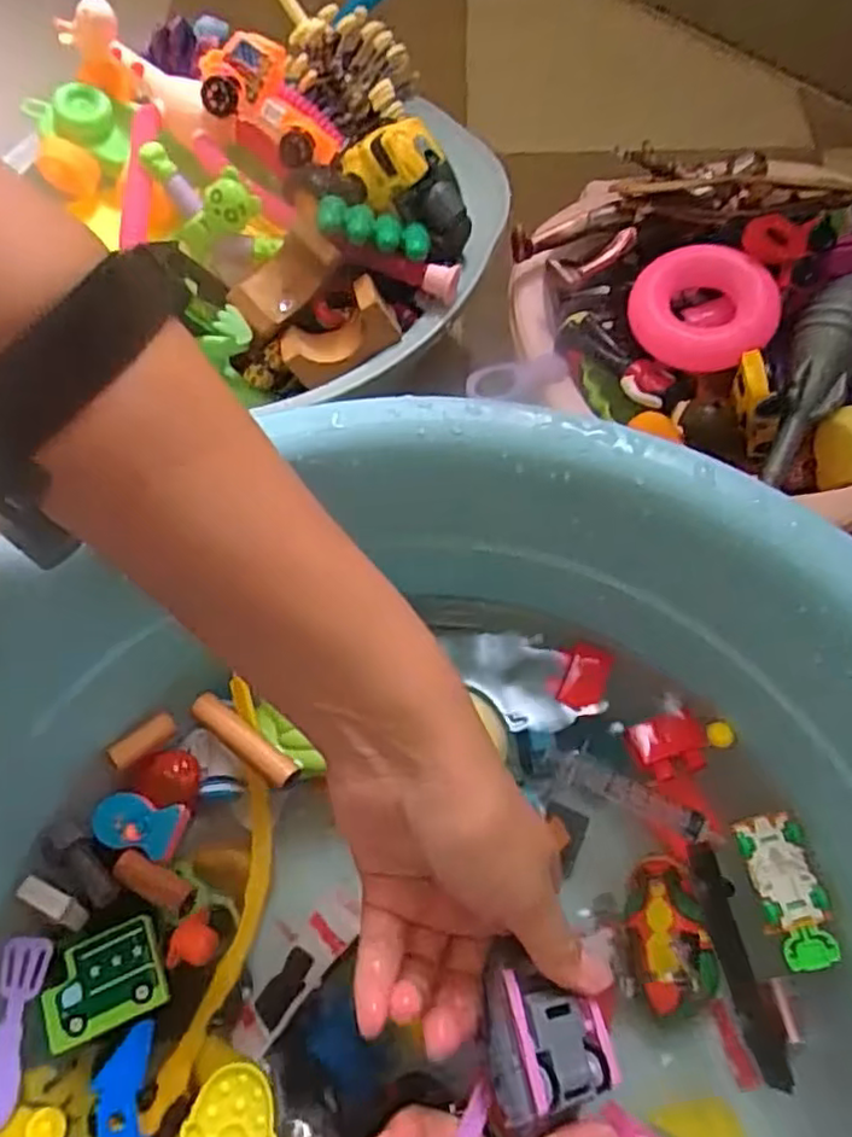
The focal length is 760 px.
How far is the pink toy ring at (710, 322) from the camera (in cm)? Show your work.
Endpoints: (626, 309), (781, 309)
Actual span ≈ 8.4 cm
Apparent span = 781 − 626 = 155 px
Distance from the camera = focal length × actual span ÷ apparent span = 760 × 8.4 ÷ 155 = 41.2 cm
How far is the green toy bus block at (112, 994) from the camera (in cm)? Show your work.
Endpoints: (41, 1016), (162, 962)
Actual span ≈ 5.4 cm
Apparent span = √((162 − 41)² + (1016 − 962)²) = 133 px
Distance from the camera = focal length × actual span ÷ apparent span = 760 × 5.4 ÷ 133 = 30.9 cm
